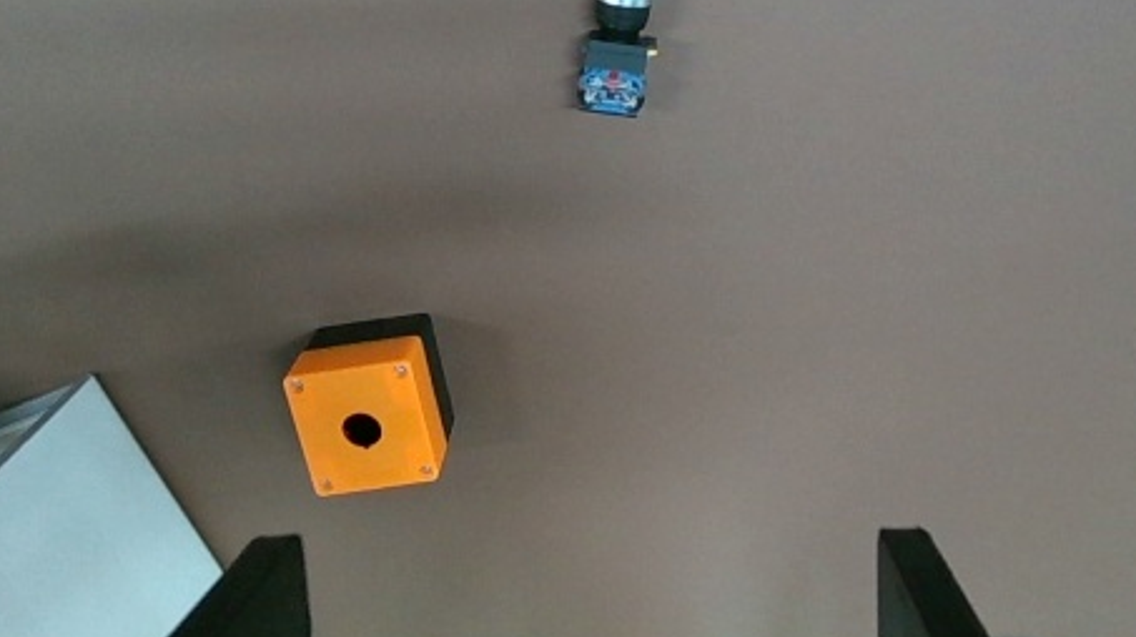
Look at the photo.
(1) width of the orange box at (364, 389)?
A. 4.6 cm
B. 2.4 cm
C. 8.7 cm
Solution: C. 8.7 cm
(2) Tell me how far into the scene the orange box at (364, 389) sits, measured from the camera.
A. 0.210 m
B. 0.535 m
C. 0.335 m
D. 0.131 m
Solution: B. 0.535 m
